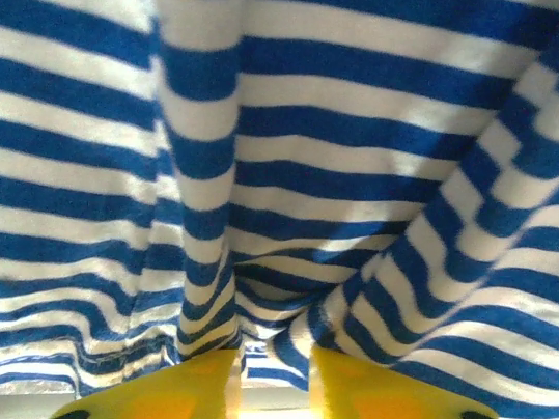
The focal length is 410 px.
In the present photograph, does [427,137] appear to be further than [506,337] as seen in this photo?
No

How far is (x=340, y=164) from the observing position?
6.8 centimetres

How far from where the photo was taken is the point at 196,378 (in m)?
0.07

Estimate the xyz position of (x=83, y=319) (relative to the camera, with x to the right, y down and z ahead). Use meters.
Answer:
(-0.044, 0.025, 0.090)

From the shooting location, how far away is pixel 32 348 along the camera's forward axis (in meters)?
0.09

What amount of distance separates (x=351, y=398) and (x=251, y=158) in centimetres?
4.3

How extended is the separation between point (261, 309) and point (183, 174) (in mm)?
38

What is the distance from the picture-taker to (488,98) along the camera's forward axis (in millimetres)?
63

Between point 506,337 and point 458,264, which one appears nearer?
point 458,264

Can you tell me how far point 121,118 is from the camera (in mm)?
60

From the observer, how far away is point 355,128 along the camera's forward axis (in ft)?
0.21

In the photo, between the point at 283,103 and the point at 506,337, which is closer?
the point at 283,103

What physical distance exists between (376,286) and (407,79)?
0.04 m

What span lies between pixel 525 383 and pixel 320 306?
0.05 meters

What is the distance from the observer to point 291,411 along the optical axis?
130 millimetres

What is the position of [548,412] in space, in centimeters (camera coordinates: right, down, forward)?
(6.5, 4.9, 9.9)

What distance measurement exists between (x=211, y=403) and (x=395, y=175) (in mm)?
49

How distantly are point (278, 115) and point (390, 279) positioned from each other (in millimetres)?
37

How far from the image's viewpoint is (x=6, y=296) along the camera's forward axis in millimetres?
79

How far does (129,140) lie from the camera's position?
0.206 ft

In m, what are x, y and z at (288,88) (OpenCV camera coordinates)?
(0.001, -0.018, 0.060)
